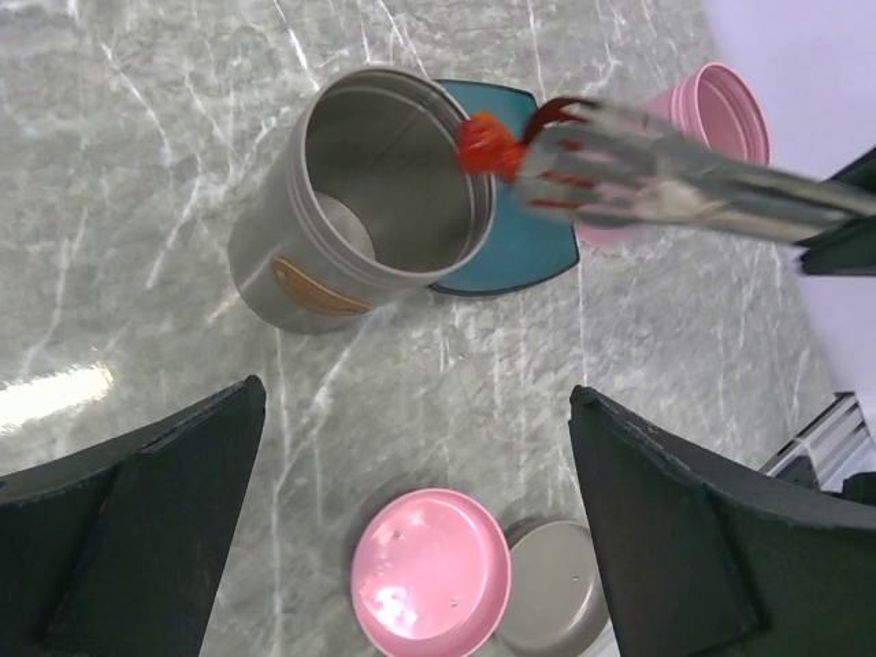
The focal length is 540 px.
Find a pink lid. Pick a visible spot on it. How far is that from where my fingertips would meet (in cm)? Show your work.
Where the fingertips would meet: at (414, 395), depth ≈ 14.9 cm
Pink lid: at (430, 585), depth ≈ 37.6 cm
Ahead = object depth − fingertip depth = 37.6 − 14.9 = 22.7 cm
Right of the fingertips ≈ 0.2 cm
Down from the fingertips ≈ 16.1 cm
Straight-line distance = √(ahead² + right² + down²) = √(22.7² + 0.2² + 16.1²) = 27.8 cm
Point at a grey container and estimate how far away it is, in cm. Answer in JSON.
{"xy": [366, 211], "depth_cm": 38.6}
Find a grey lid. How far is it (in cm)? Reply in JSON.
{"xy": [555, 616], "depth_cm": 43.0}
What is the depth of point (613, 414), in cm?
11.8
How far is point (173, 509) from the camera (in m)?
0.101
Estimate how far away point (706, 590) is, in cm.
7.3
